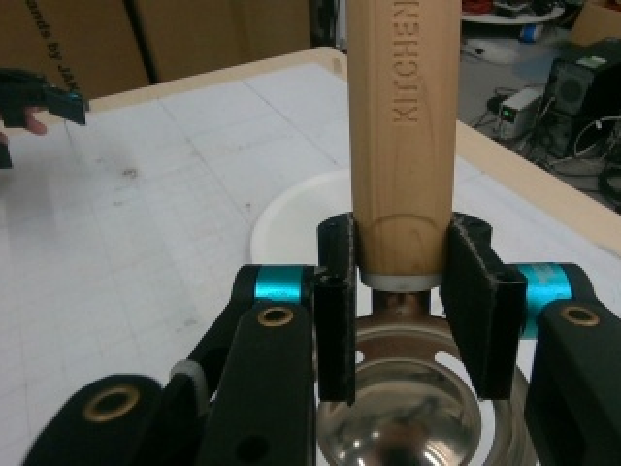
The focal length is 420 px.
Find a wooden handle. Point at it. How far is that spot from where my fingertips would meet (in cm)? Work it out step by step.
Where the fingertips would meet: at (390, 257), depth ≈ 11.2 cm
Wooden handle: at (404, 32), depth ≈ 8.8 cm
Forward = object depth - fingertip depth = 8.8 - 11.2 = -2.4 cm
Right of the fingertips ≈ 0.1 cm
Down from the fingertips ≈ -4.8 cm
Straight-line distance = √(forward² + right² + down²) = √((-2.4)² + 0.1² + (-4.8)²) = 5.4 cm
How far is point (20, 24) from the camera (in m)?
1.542
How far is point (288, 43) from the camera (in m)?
2.107
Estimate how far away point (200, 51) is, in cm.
187.3
